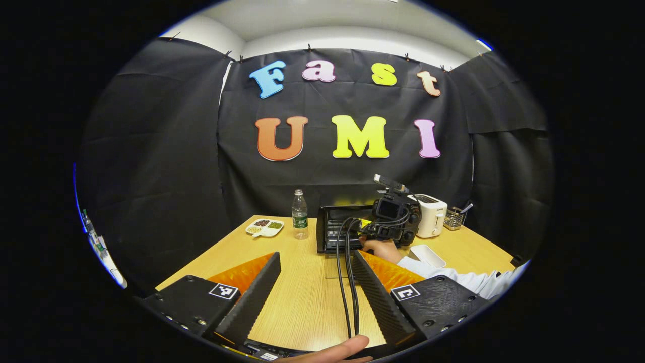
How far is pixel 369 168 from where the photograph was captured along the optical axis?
876 millimetres

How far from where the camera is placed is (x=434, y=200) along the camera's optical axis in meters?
0.529

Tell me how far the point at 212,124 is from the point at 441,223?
4.019 ft

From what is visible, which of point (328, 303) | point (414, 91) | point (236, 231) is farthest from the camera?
point (414, 91)

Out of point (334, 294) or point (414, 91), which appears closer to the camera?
point (334, 294)

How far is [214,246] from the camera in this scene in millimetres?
444

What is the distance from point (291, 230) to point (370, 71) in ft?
3.886

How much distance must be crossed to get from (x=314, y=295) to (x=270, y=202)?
675mm

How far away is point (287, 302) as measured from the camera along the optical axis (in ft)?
0.846

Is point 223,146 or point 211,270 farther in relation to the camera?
point 223,146

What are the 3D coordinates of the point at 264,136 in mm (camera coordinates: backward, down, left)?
(-842, -314, 322)

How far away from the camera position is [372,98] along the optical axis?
827 millimetres

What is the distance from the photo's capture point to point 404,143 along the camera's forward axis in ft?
2.763

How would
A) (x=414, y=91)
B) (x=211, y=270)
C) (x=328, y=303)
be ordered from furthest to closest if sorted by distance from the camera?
1. (x=414, y=91)
2. (x=211, y=270)
3. (x=328, y=303)

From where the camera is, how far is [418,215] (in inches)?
16.81

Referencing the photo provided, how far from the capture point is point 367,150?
0.872 metres

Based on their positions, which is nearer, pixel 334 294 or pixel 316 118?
pixel 334 294

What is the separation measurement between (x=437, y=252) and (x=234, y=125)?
3.889 feet

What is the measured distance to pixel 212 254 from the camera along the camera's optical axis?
397mm

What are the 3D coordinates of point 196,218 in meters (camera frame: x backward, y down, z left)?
(-0.630, 0.194, 0.640)

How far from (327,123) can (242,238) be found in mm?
786

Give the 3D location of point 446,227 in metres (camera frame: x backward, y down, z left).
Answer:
(-0.537, 0.216, -0.569)

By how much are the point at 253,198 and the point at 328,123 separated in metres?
0.664
